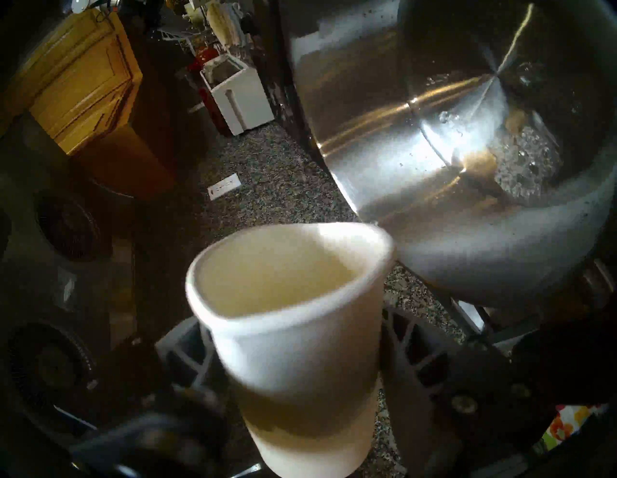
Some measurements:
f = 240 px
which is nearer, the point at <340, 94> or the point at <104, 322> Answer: The point at <340, 94>
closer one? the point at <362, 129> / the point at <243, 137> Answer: The point at <362, 129>
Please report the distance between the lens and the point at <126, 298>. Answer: 528 millimeters
